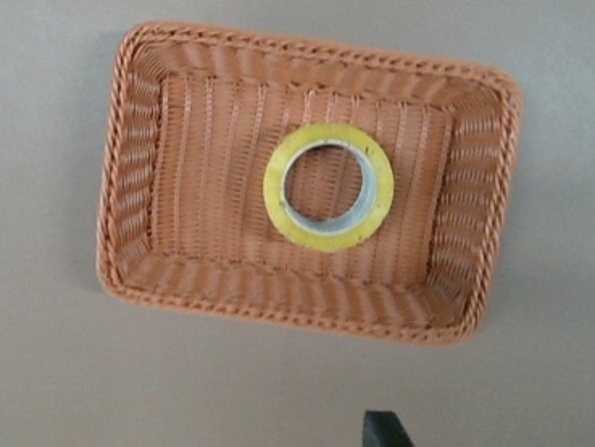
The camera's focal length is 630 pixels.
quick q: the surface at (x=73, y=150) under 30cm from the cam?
no
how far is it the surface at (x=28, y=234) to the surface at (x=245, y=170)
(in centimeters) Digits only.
22.5
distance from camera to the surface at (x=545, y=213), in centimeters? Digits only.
63.5
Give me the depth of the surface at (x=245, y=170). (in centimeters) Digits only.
59.7
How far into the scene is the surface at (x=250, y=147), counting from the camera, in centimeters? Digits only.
59.4
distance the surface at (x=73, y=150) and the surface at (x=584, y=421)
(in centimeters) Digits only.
58.1
